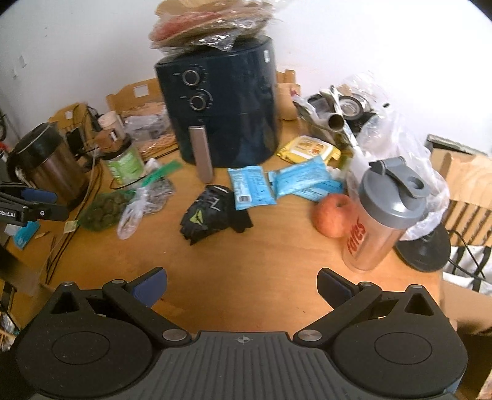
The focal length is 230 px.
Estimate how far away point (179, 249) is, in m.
0.432
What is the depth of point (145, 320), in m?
0.062
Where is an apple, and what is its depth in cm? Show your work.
Pixel: (334, 214)
Edges: (319, 233), (350, 198)
Apparent size = √((350 − 319)² + (233 − 198)²) = 47 px
Physical size ≈ 8.2 cm
Depth = focal length × physical size / apparent size = 230 × 8.2 / 47 = 40.1 cm
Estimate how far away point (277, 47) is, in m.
0.600
